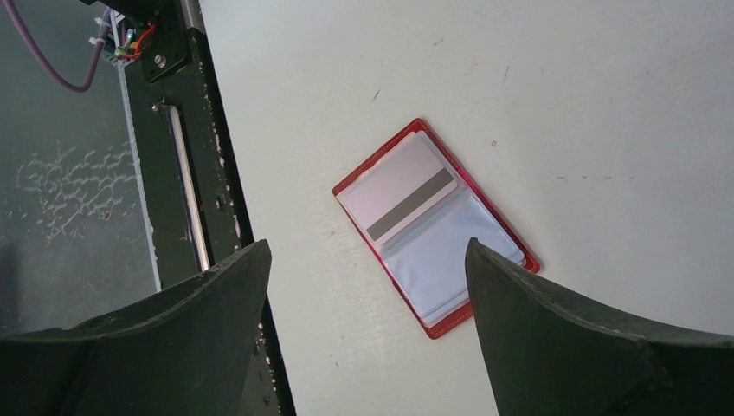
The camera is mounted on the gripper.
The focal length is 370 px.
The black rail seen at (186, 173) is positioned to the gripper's left.
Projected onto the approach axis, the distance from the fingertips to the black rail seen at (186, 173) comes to 21.4cm.
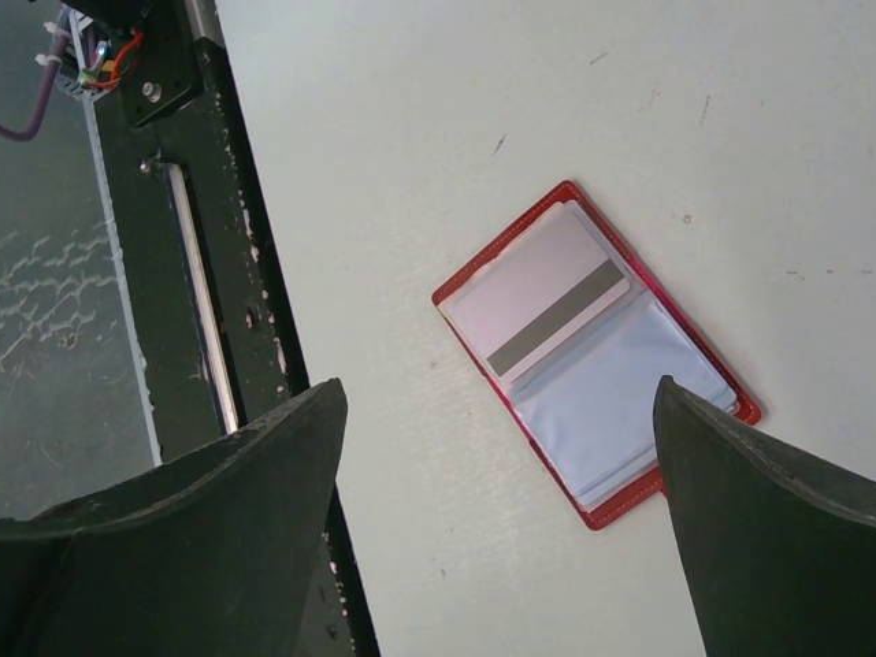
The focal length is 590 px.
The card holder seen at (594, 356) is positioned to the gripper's right.
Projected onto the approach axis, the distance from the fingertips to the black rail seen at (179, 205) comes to 25.7cm.
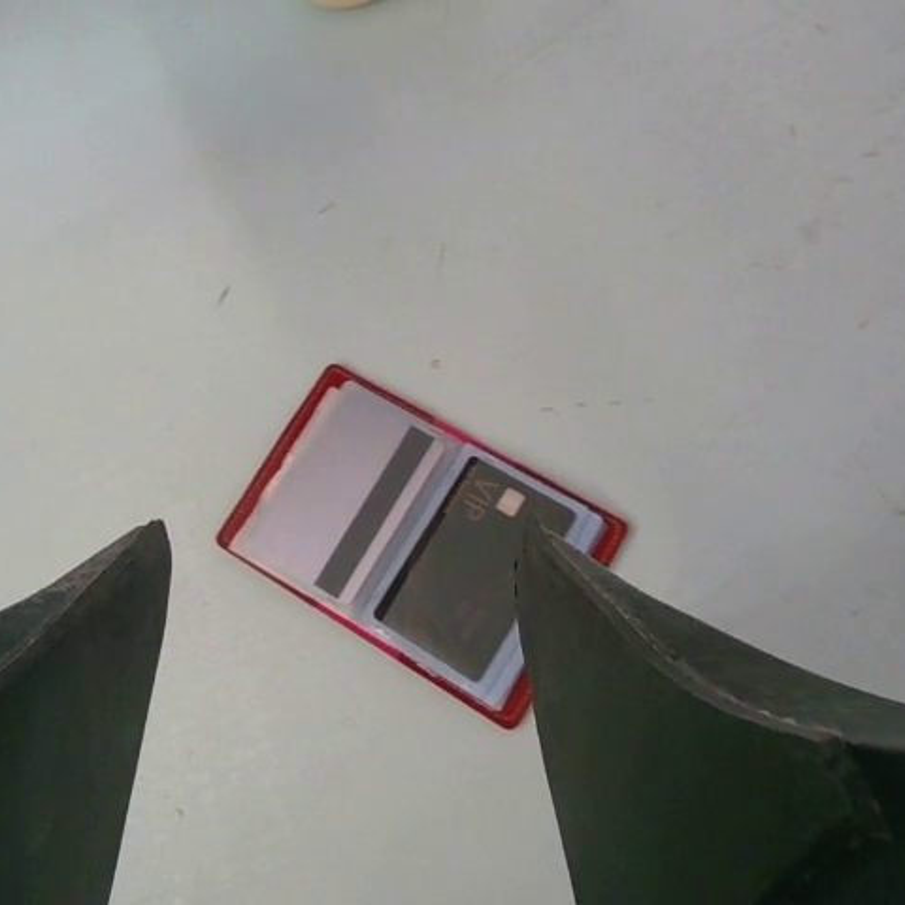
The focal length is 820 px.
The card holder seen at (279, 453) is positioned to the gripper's left.
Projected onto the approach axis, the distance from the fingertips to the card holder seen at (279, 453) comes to 16.0cm.
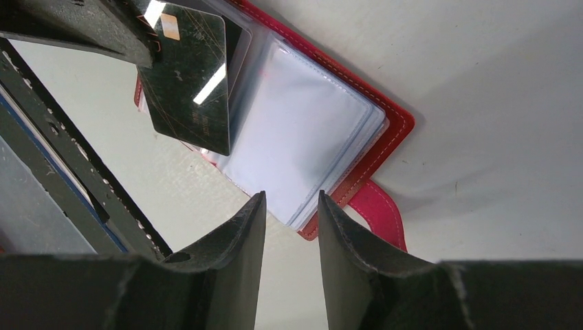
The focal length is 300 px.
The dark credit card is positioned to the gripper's left.
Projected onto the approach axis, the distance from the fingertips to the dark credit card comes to 4.7cm.
